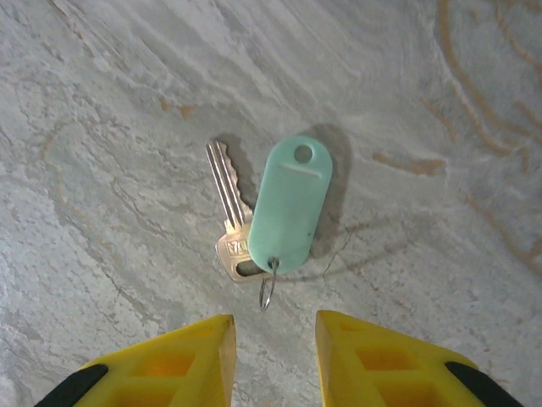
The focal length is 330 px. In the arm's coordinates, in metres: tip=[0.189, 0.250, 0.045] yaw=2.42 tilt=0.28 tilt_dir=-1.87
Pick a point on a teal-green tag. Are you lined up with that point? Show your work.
Teal-green tag: at (298, 171)
Where the gripper would land: (284, 283)
Gap right in the image ≈ 0.006 m
Gap up in the image ≈ 0.042 m
Image right, in the arm's axes = (cos(yaw), sin(yaw)) = (cos(2.42), sin(2.42)) = (-0.751, 0.661)
Image up, in the arm's axes = (-sin(yaw), cos(yaw)) = (-0.661, -0.751)
Move = gap right × image right + gap up × image up = 0.006 × (-0.751, 0.661) + 0.042 × (-0.661, -0.751) = (-0.032, -0.028) m
Target = tip + move = (0.189, 0.250) + (-0.032, -0.028) = (0.157, 0.222) m
Length of the move = √((-0.032)² + (-0.028)²) = 0.043 m
Lined up (within 0.02 m)? 0.043 ≥ 0.02, so no
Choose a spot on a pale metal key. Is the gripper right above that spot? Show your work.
Pale metal key: at (232, 246)
Where the gripper would land: (284, 283)
Gap right in the image ≈ -0.019 m
Gap up in the image ≈ 0.015 m
Image right, in the arm's axes = (cos(yaw), sin(yaw)) = (cos(2.42), sin(2.42)) = (-0.751, 0.661)
Image up, in the arm's axes = (-sin(yaw), cos(yaw)) = (-0.661, -0.751)
Move = gap right × image right + gap up × image up = -0.019 × (-0.751, 0.661) + 0.015 × (-0.661, -0.751) = (0.004, -0.024) m
Target = tip + move = (0.189, 0.250) + (0.004, -0.024) = (0.193, 0.226) m
Length of the move = √(0.004² + (-0.024)²) = 0.024 m
Lined up (within 0.02 m)? 0.024 ≥ 0.02, so no
